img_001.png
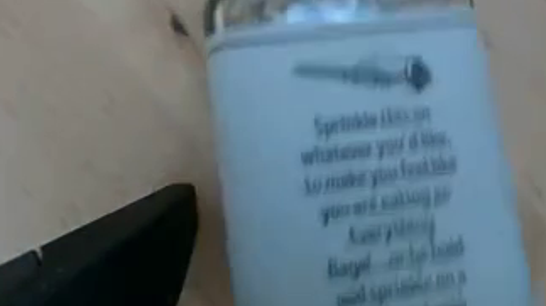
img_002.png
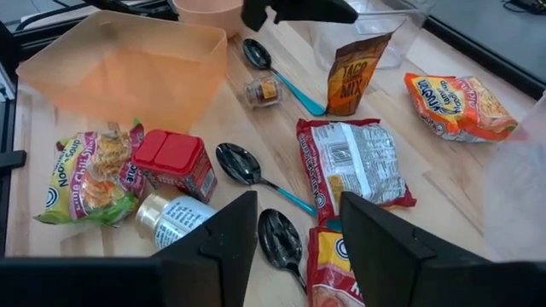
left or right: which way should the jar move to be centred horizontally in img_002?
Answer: Right.
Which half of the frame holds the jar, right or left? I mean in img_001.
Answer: Right.
